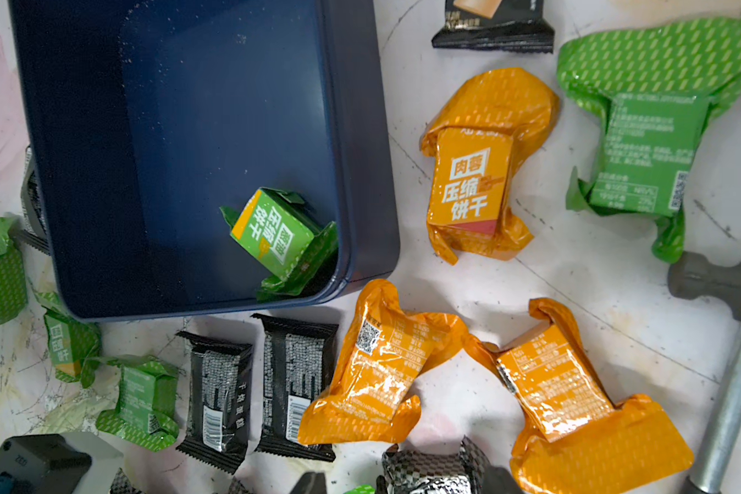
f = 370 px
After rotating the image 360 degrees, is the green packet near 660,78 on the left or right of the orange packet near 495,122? right
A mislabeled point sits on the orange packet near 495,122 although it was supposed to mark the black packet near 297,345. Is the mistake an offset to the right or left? right
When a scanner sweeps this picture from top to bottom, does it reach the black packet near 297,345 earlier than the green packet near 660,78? no
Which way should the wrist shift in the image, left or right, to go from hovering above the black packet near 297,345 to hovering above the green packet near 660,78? right
